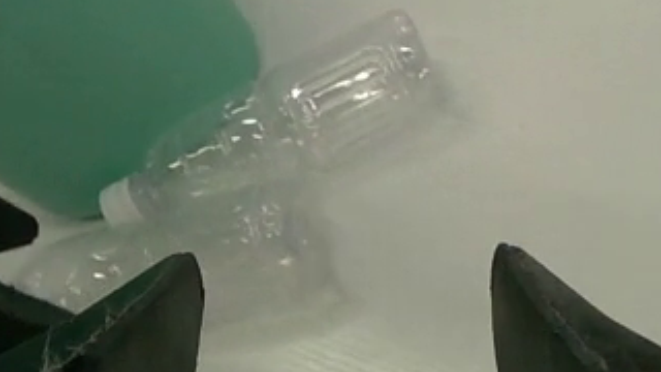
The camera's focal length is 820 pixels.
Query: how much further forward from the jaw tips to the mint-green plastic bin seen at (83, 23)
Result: 9 in along the approach axis.
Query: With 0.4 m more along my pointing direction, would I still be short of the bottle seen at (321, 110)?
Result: No
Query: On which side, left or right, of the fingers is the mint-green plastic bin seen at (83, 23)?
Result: I'd say left.
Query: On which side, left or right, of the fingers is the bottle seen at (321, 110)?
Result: I'm going with left.
